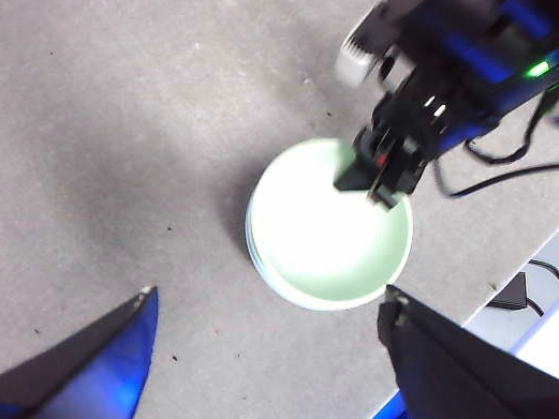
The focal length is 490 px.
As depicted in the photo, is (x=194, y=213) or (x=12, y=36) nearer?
(x=194, y=213)

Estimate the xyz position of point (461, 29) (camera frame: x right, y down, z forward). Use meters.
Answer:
(0.105, -0.104, 0.284)

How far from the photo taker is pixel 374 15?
328mm

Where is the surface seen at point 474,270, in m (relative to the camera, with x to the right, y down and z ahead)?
(0.201, 0.063, 0.508)

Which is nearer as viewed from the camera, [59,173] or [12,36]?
[59,173]

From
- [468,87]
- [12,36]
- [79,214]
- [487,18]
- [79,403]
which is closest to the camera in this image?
[79,403]

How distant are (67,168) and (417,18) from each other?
36.6cm

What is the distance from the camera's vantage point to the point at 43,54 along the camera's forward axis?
0.532 m

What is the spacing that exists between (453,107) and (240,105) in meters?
0.271

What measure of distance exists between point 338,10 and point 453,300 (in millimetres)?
370

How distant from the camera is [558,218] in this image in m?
0.541

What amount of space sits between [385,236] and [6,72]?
1.418 ft

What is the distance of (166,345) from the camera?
0.445m

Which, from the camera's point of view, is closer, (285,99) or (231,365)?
(231,365)

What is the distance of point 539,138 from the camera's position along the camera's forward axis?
1.884 ft

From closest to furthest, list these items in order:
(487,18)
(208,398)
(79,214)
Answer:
(487,18) → (208,398) → (79,214)

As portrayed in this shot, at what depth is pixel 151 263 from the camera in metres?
0.468

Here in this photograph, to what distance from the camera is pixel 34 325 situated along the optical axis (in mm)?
437

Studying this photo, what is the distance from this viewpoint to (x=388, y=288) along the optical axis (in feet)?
0.482

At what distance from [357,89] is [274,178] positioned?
196 millimetres

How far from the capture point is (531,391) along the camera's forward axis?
7.9 cm

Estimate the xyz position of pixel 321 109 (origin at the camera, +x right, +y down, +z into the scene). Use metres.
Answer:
(0.047, -0.113, 0.551)

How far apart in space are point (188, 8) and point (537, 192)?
45.3cm
